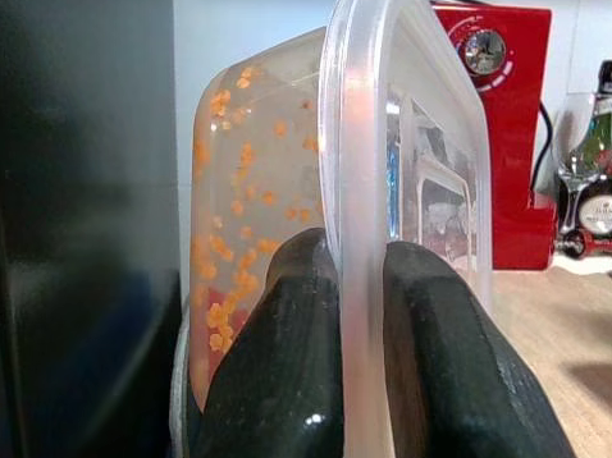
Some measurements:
camera depth of point (18, 393):
227 mm
camera depth of point (149, 340):
484 mm
camera depth of point (407, 324):
71 mm
camera depth of point (599, 410):
327 mm
camera depth of point (19, 131):
217 mm
camera depth of point (530, 302):
488 mm
distance from camera to point (409, 308):
72 mm
straight-line distance point (409, 308) to point (149, 340):
451 mm
